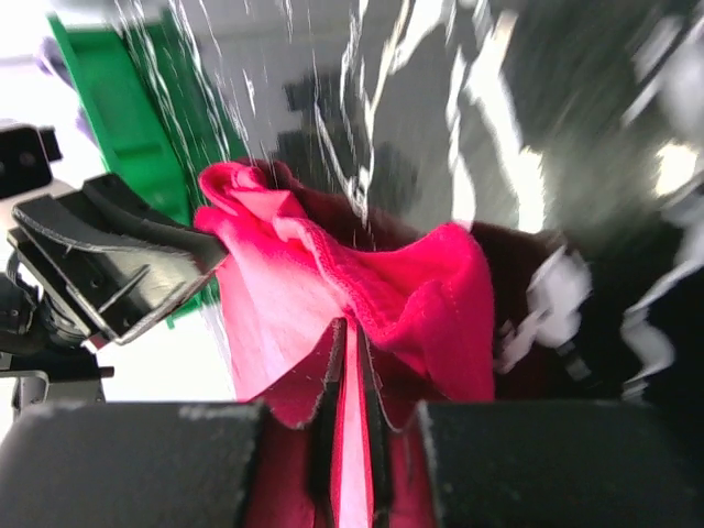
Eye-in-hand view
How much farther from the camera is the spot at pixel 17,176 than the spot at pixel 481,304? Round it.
About 7 inches
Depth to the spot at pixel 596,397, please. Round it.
About 3 inches
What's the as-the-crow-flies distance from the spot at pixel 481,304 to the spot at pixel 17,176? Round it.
About 12 inches
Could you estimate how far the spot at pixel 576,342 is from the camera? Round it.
About 3 inches
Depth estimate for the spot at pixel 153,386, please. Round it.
About 33 inches
